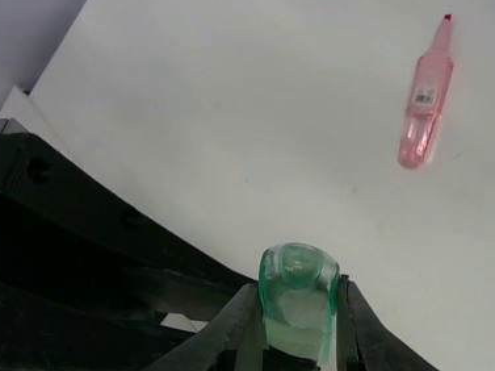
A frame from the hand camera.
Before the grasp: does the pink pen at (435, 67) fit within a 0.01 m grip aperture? no
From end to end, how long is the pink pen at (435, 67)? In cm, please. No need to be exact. That's around 12 cm.
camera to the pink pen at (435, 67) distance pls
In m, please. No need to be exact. 0.38 m or so.
